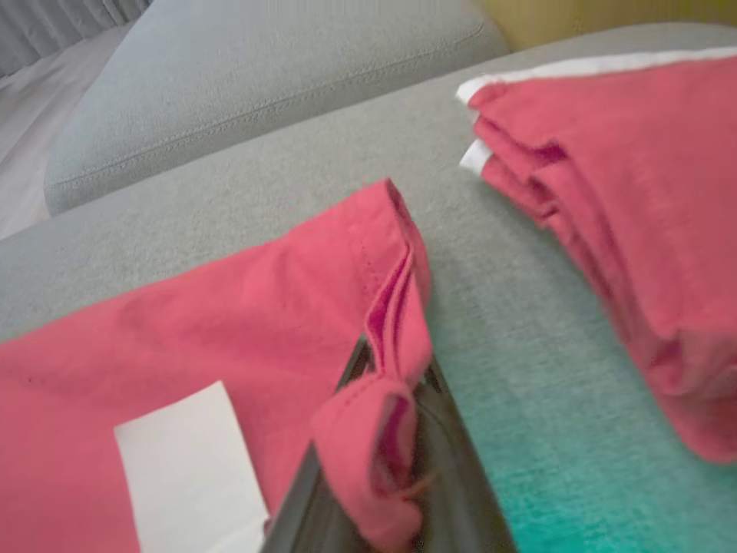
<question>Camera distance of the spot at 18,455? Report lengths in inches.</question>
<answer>4.3 in</answer>
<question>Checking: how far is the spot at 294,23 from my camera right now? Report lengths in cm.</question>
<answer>44.3 cm</answer>
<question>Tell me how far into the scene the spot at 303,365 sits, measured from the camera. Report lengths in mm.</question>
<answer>108 mm</answer>
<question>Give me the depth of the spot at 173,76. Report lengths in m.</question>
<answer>0.439 m</answer>
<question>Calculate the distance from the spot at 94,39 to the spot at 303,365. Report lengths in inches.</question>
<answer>143.4 in</answer>
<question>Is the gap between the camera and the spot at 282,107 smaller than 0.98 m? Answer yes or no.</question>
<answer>yes</answer>
